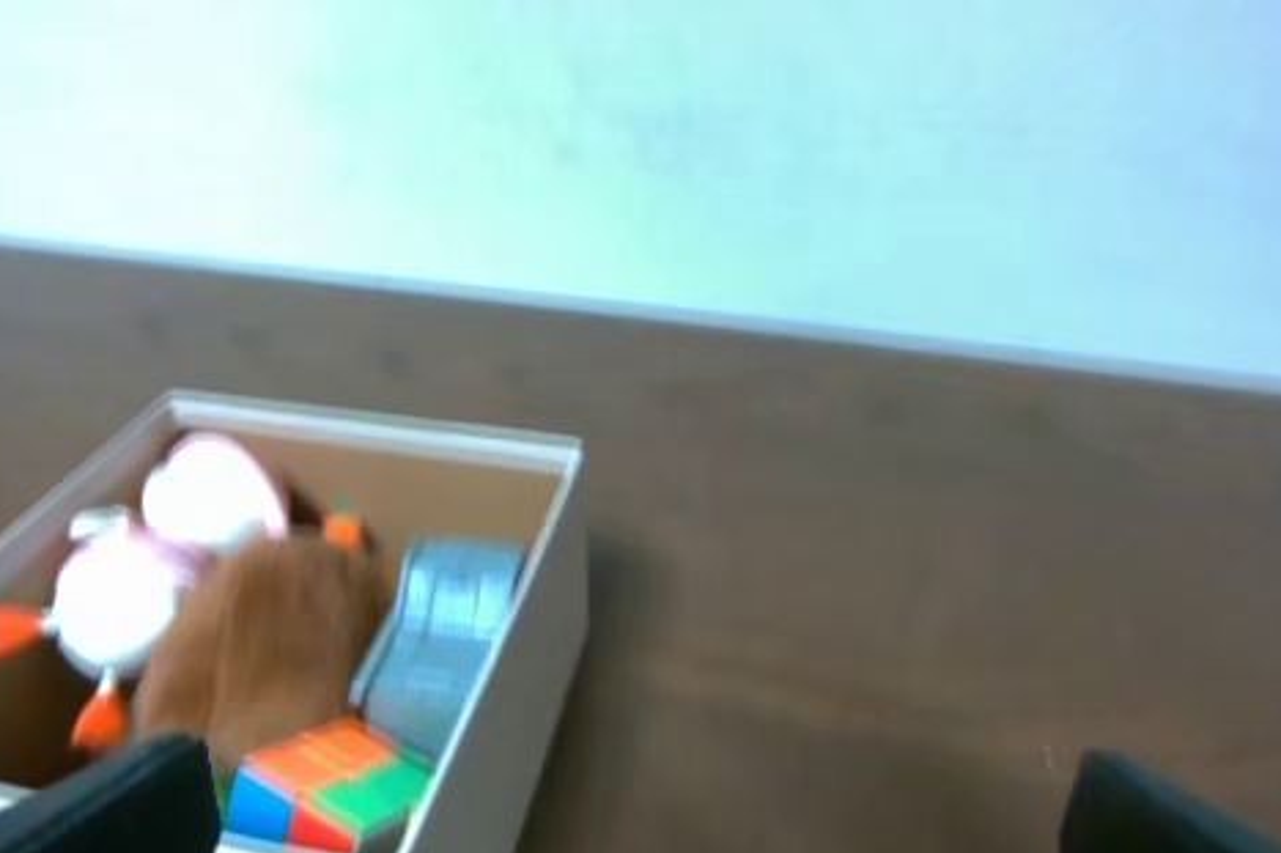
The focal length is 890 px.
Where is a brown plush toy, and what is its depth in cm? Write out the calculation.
Pixel: (259, 654)
Edges: (181, 603), (349, 676)
Size in the image = sqrt((349 - 181)^2 + (676 - 603)^2) = 183 px
Physical size: about 6.2 cm
Depth = focal length * physical size / size in the image = 890 * 6.2 / 183 = 30.2 cm
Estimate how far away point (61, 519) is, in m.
0.323
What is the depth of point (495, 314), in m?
0.664
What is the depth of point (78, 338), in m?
0.631
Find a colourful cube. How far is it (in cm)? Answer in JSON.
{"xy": [325, 791], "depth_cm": 26.1}
